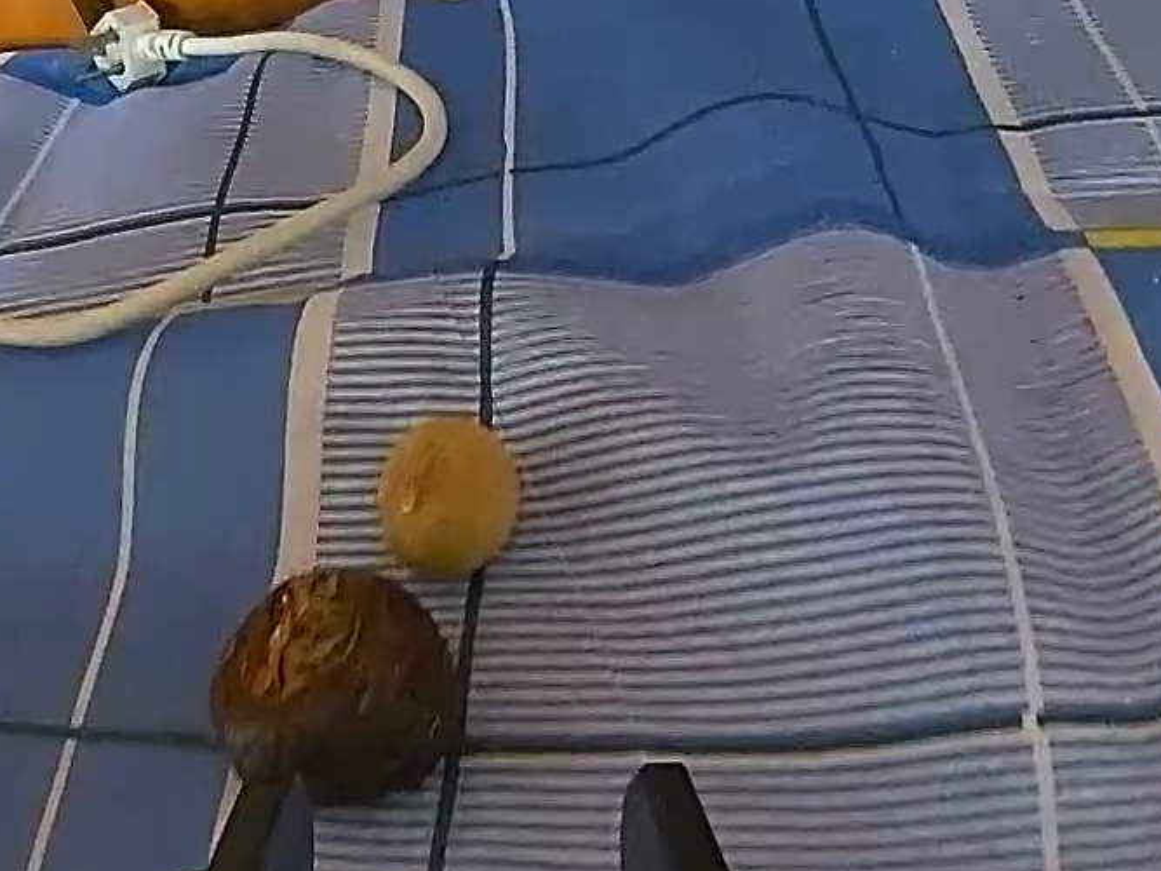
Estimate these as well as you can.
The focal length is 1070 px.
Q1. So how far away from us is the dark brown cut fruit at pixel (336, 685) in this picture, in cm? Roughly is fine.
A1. 16 cm

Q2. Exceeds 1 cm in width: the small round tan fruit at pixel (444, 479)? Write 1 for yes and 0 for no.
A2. 1

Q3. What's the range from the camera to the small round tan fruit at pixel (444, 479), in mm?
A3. 186 mm

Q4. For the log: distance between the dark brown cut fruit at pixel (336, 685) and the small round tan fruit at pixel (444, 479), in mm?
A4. 43 mm

